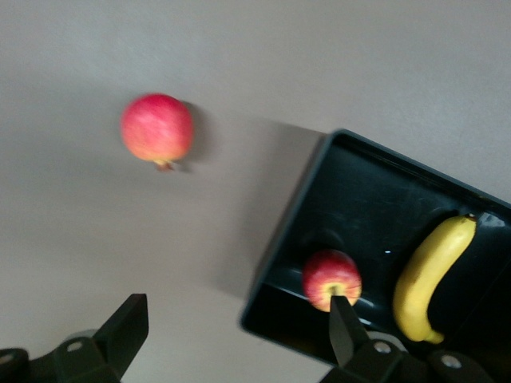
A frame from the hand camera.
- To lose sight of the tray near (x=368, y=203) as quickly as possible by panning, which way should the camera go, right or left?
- Left
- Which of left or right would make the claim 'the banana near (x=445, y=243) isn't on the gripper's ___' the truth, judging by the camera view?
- Left
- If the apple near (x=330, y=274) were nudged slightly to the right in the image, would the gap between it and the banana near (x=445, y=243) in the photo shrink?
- Yes
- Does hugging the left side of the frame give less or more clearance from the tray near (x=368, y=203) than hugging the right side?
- More
